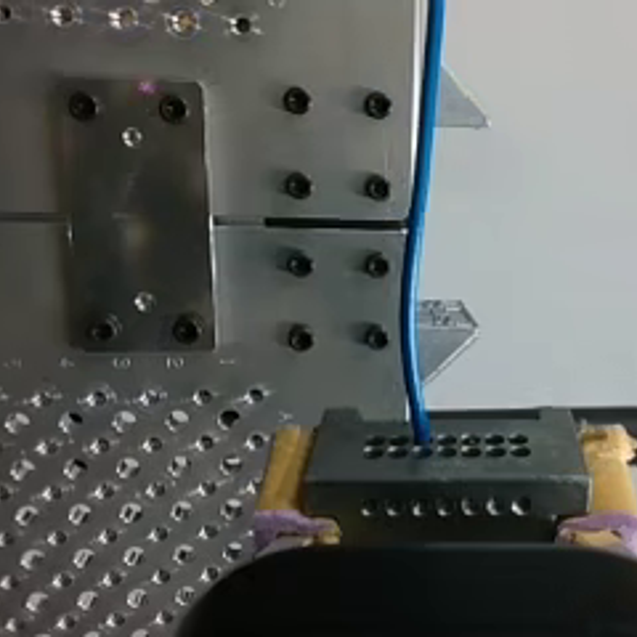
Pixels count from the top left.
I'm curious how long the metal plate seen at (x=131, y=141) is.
approx. 97 mm
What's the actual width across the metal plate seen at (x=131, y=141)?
approx. 50 mm
